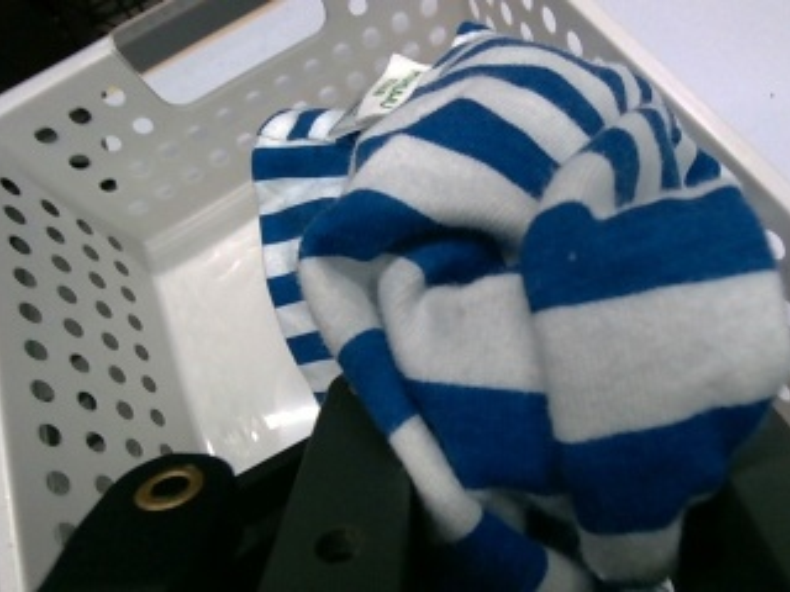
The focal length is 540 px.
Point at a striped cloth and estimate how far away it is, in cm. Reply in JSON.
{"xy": [541, 277], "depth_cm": 5.6}
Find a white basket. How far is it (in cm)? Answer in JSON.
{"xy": [134, 366], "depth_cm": 20.7}
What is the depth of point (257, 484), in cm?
7.4
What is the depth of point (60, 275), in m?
0.196
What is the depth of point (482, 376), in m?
0.062
